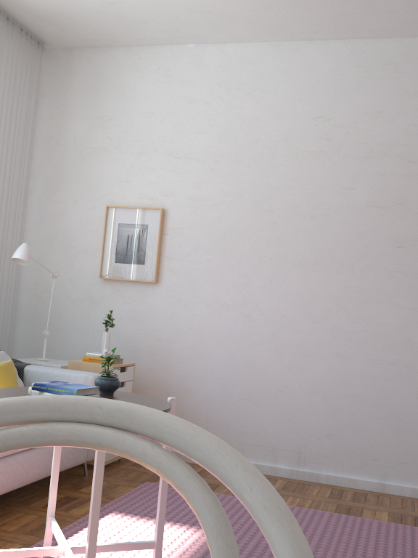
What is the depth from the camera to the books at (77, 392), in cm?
215.6
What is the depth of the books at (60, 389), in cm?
213.6
